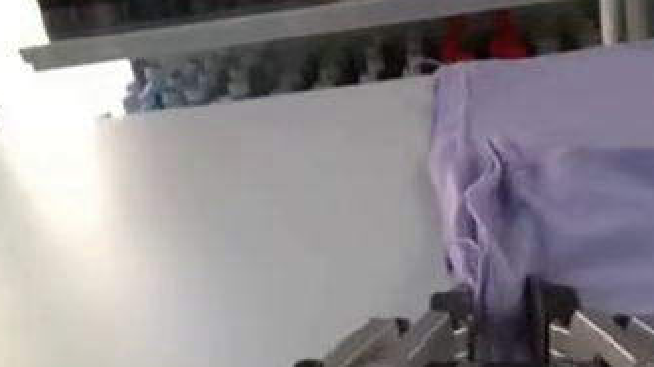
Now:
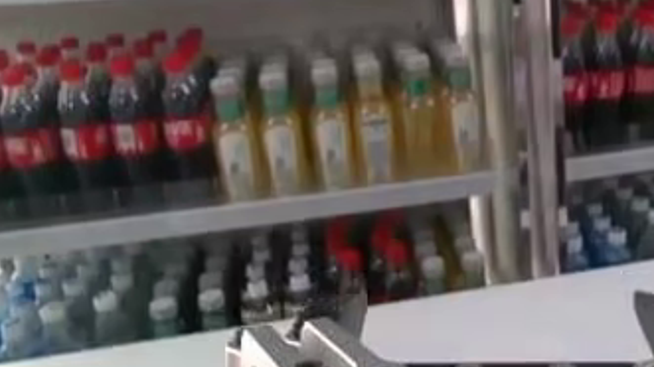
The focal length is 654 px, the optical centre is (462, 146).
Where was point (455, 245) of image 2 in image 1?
hidden
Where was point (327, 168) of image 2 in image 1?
out of view
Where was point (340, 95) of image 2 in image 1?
out of view
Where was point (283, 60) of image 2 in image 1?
out of view
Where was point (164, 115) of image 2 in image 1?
out of view
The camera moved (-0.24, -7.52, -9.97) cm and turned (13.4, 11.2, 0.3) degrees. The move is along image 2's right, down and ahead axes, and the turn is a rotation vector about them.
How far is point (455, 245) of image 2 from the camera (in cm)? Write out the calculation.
In image 1: hidden, so can't triangulate
Depth ≈ 119.4 cm
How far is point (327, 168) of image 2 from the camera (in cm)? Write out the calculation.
In image 1: out of view, so can't triangulate
Depth ≈ 102.7 cm
